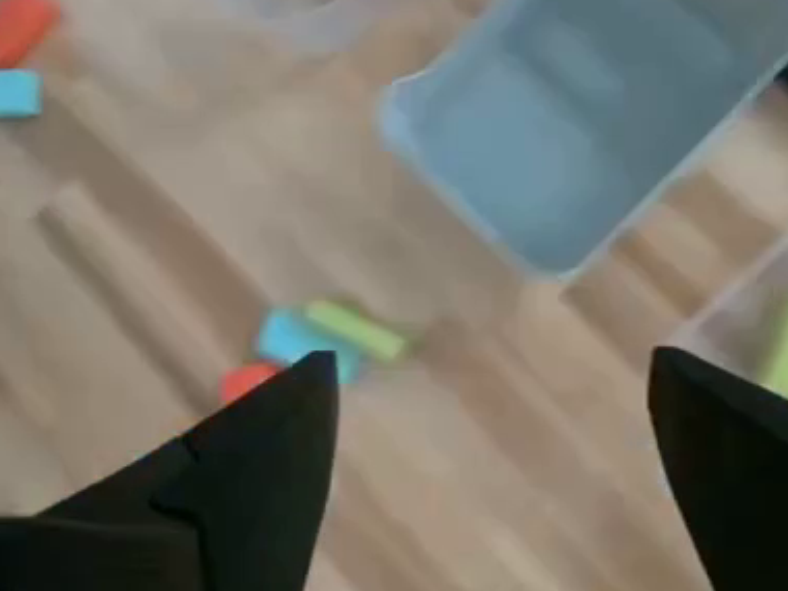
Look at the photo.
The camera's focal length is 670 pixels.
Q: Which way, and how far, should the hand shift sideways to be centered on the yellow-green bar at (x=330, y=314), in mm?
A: Left: 78 mm.
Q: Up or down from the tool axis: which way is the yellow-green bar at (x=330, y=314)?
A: Down.
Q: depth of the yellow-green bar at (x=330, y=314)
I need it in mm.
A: 419 mm.
